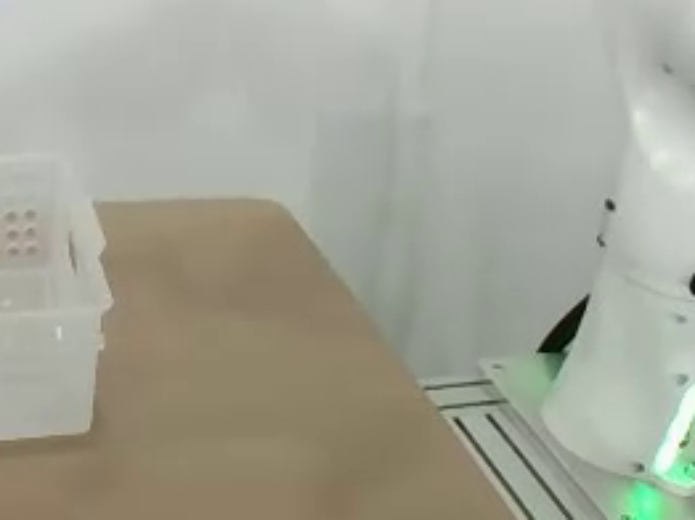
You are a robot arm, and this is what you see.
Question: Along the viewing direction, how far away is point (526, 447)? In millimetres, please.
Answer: about 776 mm

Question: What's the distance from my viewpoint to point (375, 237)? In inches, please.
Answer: about 57.8 in

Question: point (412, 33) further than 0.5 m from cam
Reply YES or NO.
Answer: YES

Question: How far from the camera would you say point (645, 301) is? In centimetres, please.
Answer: about 73.6 cm

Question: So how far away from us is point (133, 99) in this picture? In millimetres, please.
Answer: about 1222 mm

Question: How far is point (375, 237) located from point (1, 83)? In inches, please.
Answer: about 23.8 in

